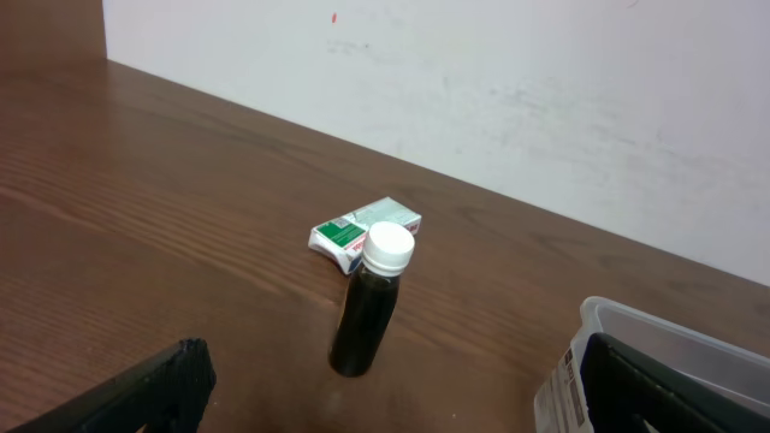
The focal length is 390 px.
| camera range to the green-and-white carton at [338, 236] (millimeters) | 359 |
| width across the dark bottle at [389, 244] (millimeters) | 31 |
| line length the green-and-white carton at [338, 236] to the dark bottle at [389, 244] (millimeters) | 137 |
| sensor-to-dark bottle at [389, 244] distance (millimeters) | 231 |
